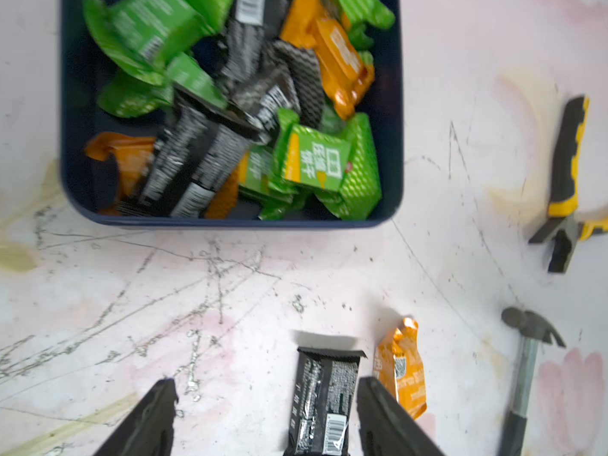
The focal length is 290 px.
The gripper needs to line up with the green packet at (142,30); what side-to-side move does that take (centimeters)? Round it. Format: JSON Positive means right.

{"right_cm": -7}

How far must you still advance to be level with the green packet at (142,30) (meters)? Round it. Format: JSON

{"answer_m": 0.14}

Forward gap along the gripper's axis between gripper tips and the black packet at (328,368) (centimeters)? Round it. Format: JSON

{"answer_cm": 8}

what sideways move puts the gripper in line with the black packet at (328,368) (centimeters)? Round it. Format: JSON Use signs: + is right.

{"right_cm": 4}

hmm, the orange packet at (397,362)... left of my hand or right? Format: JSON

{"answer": "right"}

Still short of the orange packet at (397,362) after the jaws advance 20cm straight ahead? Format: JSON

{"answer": false}

